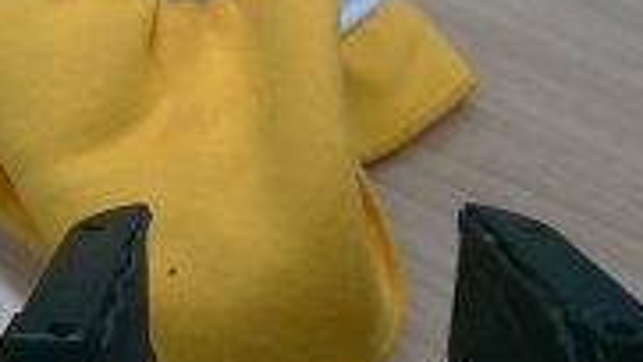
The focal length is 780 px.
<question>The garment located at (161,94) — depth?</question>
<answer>13.7 cm, roughly.</answer>
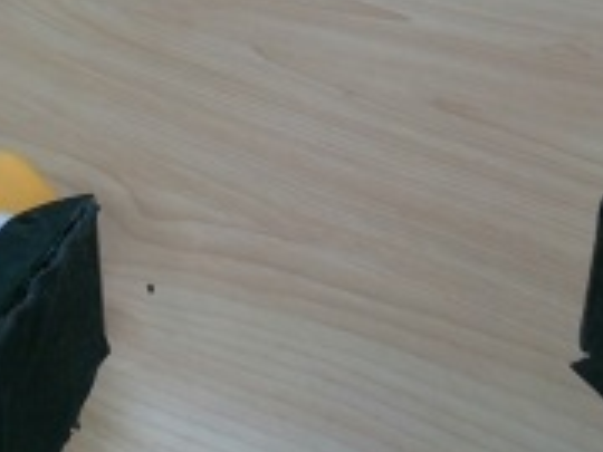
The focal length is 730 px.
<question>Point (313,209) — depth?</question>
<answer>26.8 cm, roughly.</answer>
